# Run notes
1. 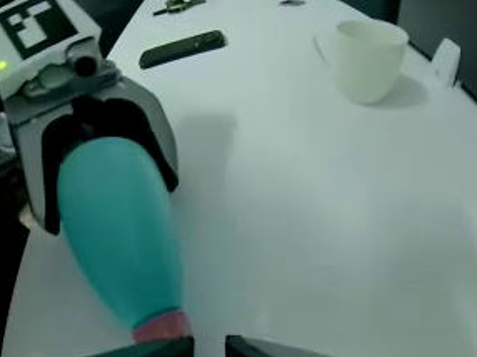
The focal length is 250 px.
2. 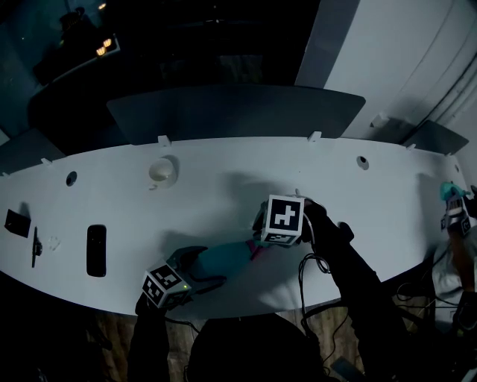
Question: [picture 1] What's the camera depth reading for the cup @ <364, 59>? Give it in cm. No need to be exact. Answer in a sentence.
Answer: From the look of it, the cup @ <364, 59> is 21cm from the camera.

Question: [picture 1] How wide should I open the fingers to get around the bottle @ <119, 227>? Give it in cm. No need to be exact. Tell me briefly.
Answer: The real-world width of the bottle @ <119, 227> is close to 8cm.

